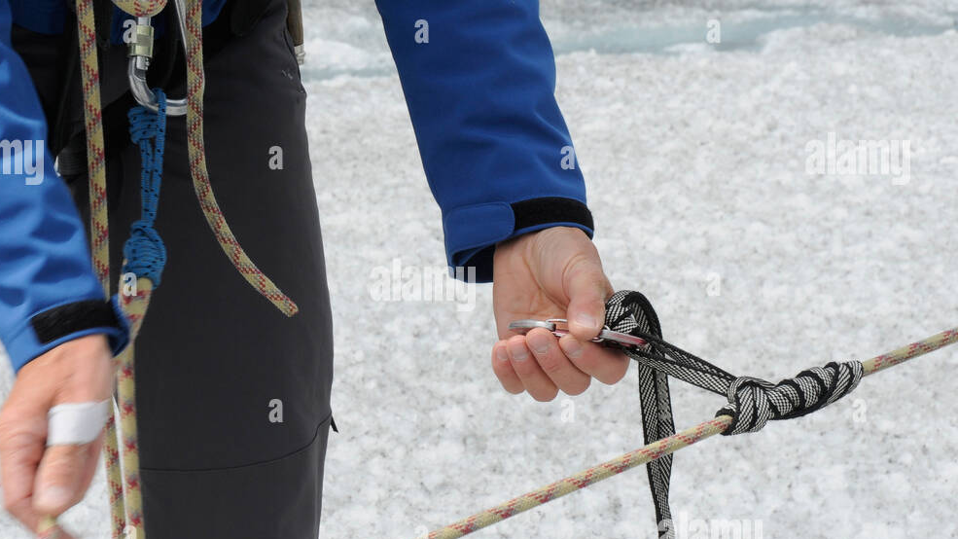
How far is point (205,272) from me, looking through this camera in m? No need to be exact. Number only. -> 1.3
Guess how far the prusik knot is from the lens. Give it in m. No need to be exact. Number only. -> 1.2
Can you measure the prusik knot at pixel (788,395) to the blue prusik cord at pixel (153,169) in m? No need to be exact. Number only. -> 0.5
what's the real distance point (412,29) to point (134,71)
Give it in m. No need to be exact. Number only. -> 0.2
